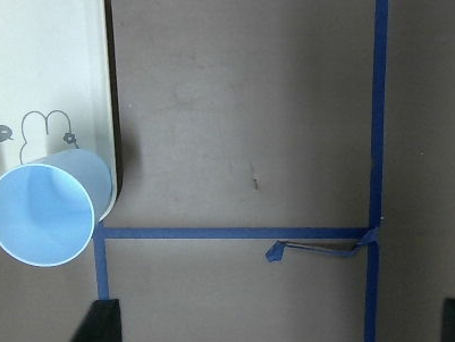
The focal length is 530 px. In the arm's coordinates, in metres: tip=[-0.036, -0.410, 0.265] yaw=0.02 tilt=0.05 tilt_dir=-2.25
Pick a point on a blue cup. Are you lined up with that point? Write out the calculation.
Blue cup: pixel (47, 203)
Spot straight below the gripper: (273, 138)
Offset right in the picture ≈ -0.188 m
Offset up in the picture ≈ -0.048 m
Picture right, in the arm's axes = (cos(yaw), sin(yaw)) = (cos(0.02), sin(0.02)) = (1.000, 0.020)
Picture up, in the arm's axes = (-sin(yaw), cos(yaw)) = (-0.020, 1.000)
Move = offset right · picture right + offset up · picture up = -0.188 · (1.000, 0.020) + (-0.048) · (-0.020, 1.000) = (-0.187, -0.052) m
Goal = tip + move = (-0.036, -0.410) + (-0.187, -0.052) = (-0.223, -0.462) m
Distance to move = √((-0.187)² + (-0.052)²) = 0.194 m
Lined up (within 0.02 m)? 0.194 ≥ 0.02, so no
